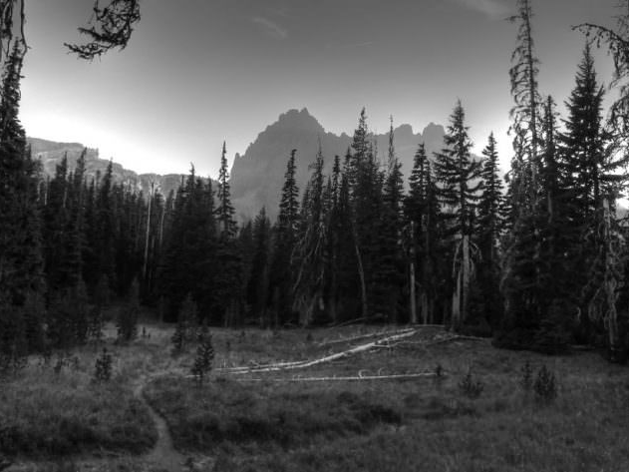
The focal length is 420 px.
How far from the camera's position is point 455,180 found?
3475 cm

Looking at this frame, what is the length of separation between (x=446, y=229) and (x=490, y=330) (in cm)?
1252

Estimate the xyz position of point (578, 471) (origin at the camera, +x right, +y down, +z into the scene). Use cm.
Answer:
(470, 419, 758)

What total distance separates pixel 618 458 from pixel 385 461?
442cm

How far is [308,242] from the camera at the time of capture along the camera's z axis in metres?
44.0

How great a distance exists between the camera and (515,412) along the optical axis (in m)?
13.1

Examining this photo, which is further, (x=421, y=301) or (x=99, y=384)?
(x=421, y=301)

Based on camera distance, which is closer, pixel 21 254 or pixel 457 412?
pixel 457 412

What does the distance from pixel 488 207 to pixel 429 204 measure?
221 inches

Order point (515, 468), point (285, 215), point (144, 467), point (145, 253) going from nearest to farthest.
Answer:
1. point (515, 468)
2. point (144, 467)
3. point (285, 215)
4. point (145, 253)

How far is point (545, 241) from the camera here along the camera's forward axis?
86.6 feet

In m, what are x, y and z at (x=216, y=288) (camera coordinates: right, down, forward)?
(-11.42, 6.17, 49.08)

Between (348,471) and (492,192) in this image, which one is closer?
(348,471)

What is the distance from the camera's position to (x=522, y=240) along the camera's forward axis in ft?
85.1

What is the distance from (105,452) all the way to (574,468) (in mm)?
11774

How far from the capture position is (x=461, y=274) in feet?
113

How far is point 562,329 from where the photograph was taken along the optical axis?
24018 millimetres

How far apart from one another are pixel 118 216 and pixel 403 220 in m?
52.0

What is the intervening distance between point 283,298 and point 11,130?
49.0m

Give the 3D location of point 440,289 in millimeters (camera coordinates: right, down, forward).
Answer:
(12645, 5427, 42703)

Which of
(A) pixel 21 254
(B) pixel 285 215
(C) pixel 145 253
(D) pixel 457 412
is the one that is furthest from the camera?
(C) pixel 145 253

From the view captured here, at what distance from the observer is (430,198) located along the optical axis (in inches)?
1605

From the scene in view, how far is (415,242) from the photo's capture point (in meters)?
41.3
